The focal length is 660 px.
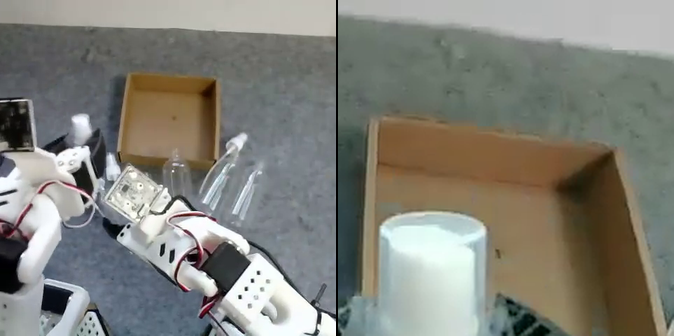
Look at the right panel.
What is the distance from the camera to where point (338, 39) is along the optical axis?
1.557 ft

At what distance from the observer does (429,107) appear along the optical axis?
45.6 cm

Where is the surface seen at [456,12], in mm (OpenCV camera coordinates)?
(-37, -113, 497)

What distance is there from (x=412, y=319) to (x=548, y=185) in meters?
0.317

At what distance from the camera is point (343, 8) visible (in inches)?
18.64

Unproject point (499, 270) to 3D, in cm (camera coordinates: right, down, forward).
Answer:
(-0.3, 5.9, 38.1)

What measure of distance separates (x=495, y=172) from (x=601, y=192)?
63 mm

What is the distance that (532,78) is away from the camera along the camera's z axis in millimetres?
512

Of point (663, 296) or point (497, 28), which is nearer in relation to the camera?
point (663, 296)

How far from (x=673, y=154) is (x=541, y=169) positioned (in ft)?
0.425

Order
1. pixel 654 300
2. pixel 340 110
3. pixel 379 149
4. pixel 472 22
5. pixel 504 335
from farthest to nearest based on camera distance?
pixel 472 22 > pixel 340 110 > pixel 379 149 > pixel 654 300 > pixel 504 335

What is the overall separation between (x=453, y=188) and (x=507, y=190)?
0.036 metres

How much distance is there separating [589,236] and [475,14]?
19.7 cm

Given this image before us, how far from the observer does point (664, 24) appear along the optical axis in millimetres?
539

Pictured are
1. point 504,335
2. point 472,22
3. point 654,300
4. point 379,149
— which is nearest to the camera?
point 504,335

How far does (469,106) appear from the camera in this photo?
0.470 meters

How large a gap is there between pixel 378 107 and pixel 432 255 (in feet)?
1.122

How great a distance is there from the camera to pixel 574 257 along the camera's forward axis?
40.0 centimetres

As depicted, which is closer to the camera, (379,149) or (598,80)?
(379,149)

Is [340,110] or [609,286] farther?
[340,110]

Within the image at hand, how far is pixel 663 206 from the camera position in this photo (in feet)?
1.523

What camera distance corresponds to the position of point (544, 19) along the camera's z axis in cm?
51.6

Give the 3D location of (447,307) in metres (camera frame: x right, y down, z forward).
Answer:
(-0.010, 0.024, 0.113)
